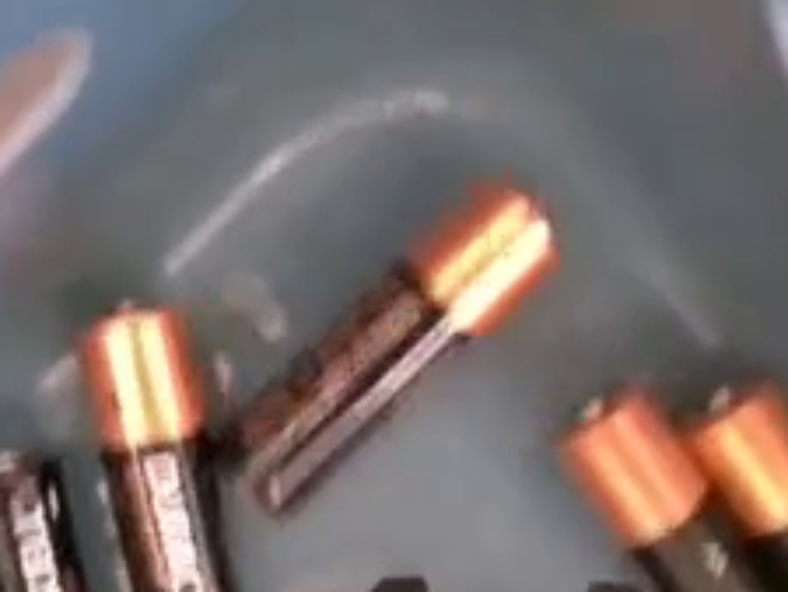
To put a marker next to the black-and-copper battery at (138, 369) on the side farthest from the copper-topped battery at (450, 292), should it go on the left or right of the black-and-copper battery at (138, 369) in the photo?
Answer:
Left.
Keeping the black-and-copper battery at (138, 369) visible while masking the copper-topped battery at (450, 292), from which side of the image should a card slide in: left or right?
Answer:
Right.
